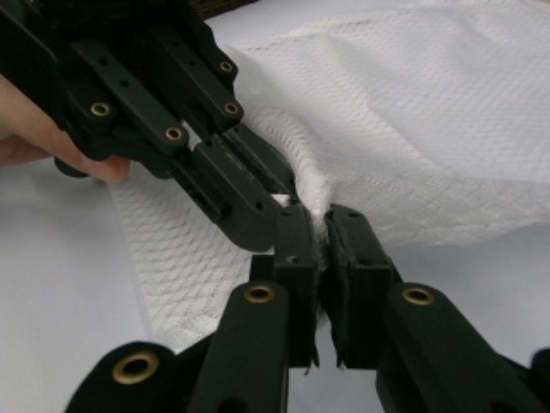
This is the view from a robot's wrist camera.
Straight-line distance, the surface at 504,131 to the surface at 52,85: 9.0in.
The surface at 427,229 has a depth from the camera of 5.7in.
Between the surface at 52,85 and the surface at 4,160, the one more in the foreground is the surface at 52,85.
With the surface at 356,331 set to zero depth, the surface at 504,131 sits at 5.6in.
